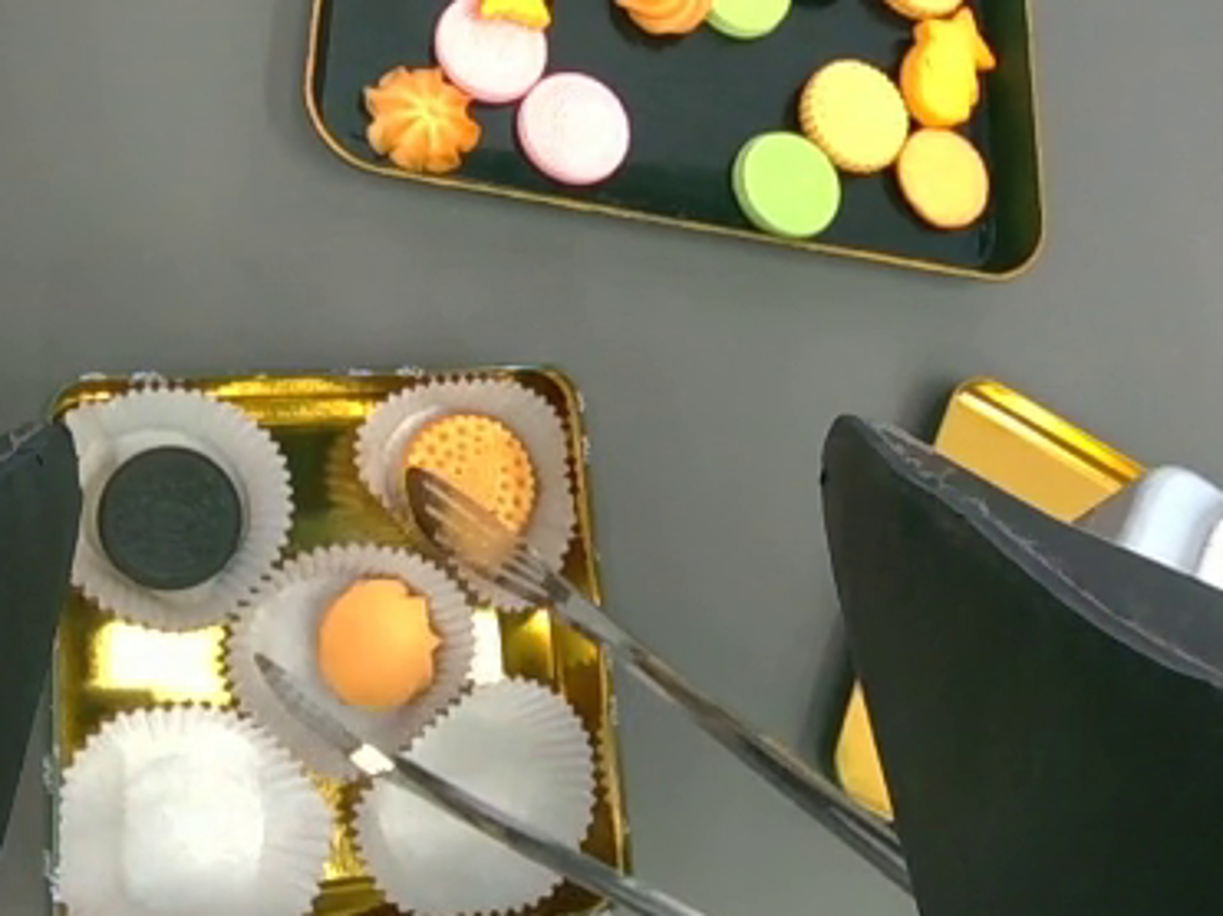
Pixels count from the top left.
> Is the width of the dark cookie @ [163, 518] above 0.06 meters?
no
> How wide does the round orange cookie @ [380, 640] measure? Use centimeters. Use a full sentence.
From the image, the width of the round orange cookie @ [380, 640] is estimated at 3.9 centimeters.
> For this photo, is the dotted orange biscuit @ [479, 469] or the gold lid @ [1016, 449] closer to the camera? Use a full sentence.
Measured from the camera, the closer of the dotted orange biscuit @ [479, 469] and the gold lid @ [1016, 449] is the dotted orange biscuit.
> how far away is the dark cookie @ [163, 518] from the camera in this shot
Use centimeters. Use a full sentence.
The range from the camera to the dark cookie @ [163, 518] is 40.6 centimeters.
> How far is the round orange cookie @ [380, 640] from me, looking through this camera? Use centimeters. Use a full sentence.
In camera coordinates, the round orange cookie @ [380, 640] has a depth of 40.9 centimeters.
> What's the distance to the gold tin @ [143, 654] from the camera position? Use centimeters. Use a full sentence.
The estimated depth of the gold tin @ [143, 654] from the camera is 40.0 centimeters.
